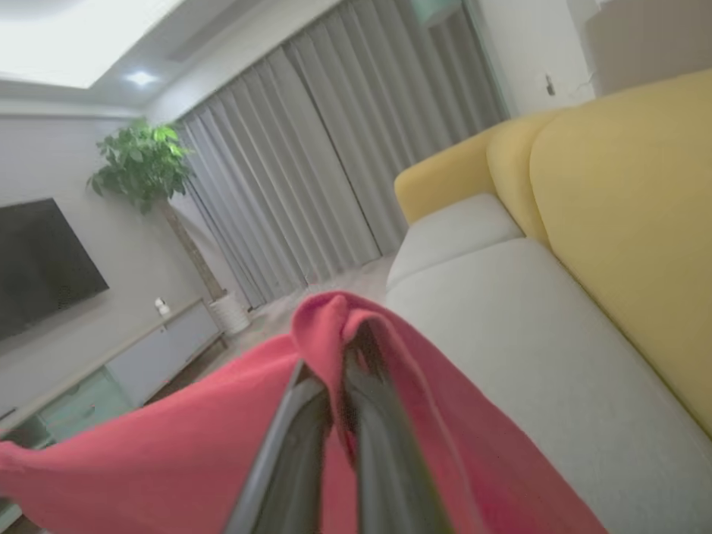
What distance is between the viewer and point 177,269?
335.6 cm

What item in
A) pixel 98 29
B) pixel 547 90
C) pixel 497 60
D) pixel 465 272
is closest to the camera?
pixel 465 272

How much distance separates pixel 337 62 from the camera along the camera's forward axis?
330.1cm

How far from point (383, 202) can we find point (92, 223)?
94.82 inches

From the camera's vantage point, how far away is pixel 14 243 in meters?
2.083

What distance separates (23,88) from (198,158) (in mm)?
1500

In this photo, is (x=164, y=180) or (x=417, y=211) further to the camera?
(x=164, y=180)

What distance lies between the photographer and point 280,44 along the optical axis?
3274 mm

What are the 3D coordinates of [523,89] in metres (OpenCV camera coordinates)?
(0.973, -1.033, 2.287)

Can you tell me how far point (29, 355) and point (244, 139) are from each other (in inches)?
99.82

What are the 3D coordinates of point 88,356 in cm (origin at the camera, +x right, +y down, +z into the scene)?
(-178.3, 58.9, 233.6)

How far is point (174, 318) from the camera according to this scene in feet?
8.762

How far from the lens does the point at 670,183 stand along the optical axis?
1.441ft

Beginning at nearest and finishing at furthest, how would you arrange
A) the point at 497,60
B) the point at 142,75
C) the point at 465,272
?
the point at 465,272 < the point at 497,60 < the point at 142,75

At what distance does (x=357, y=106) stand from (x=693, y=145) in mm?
3236

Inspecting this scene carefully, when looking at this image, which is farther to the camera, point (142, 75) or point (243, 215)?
point (243, 215)

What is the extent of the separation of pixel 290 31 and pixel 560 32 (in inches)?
95.60

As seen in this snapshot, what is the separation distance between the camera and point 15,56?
2.117m

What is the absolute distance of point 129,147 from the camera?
9.430ft

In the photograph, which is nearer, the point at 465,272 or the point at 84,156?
the point at 465,272

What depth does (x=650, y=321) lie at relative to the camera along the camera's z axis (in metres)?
0.568

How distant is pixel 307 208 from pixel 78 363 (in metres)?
2.314

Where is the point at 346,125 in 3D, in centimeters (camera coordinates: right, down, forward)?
(-8.7, -125.7, 343.6)
